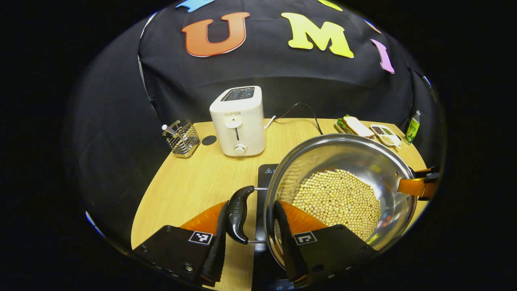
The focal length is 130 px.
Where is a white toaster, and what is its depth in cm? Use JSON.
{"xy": [236, 108], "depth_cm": 24.0}
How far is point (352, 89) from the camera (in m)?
0.43
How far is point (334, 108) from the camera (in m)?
0.51
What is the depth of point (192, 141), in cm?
35.1
